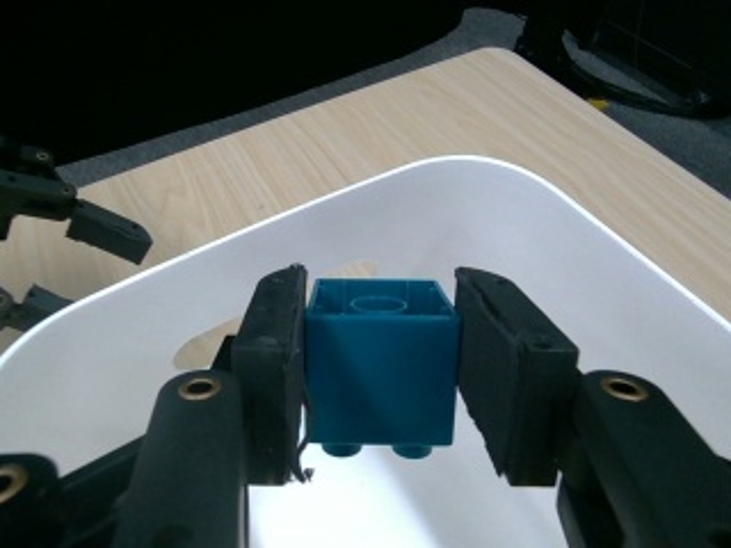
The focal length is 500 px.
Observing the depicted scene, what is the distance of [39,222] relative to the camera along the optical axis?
0.344 metres

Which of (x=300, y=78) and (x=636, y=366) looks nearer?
(x=636, y=366)

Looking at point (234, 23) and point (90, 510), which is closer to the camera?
point (90, 510)

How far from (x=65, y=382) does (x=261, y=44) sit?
3.126 ft

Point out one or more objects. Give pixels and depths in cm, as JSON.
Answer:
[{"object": "blue block", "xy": [380, 364], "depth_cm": 9.4}]

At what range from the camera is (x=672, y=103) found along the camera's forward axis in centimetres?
148.2

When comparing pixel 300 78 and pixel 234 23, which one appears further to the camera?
pixel 300 78

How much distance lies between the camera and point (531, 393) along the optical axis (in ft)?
0.243

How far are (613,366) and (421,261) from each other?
78 millimetres

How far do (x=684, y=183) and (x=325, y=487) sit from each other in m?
0.341

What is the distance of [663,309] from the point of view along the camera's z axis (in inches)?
5.73

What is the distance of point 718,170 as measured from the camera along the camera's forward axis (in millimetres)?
1353

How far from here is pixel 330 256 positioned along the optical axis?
17.5 centimetres

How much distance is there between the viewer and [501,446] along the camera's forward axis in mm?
79

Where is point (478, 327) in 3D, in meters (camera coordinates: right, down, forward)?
(0.020, 0.009, 0.088)

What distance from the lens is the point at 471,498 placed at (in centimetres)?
24.2

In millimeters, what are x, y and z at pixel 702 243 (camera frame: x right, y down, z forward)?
(228, -21, 348)

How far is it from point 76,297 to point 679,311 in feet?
1.042
